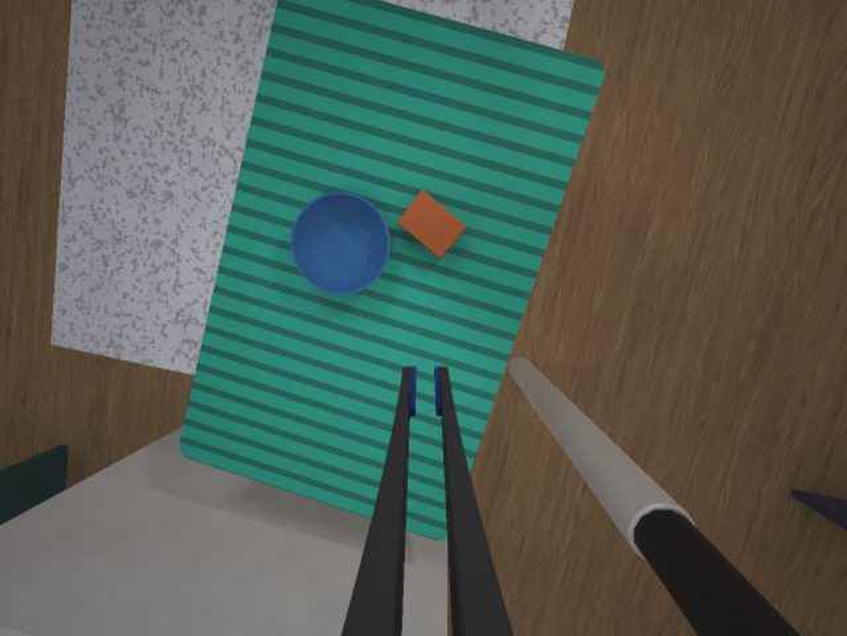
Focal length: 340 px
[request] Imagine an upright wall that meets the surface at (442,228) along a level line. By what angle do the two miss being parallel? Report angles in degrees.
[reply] 90
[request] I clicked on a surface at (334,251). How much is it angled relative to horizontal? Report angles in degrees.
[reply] 0
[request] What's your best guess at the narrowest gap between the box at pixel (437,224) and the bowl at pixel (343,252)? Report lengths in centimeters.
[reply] 1.5
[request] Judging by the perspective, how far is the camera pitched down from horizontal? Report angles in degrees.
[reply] 83
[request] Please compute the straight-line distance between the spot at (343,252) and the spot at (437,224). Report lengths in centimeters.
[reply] 13.8
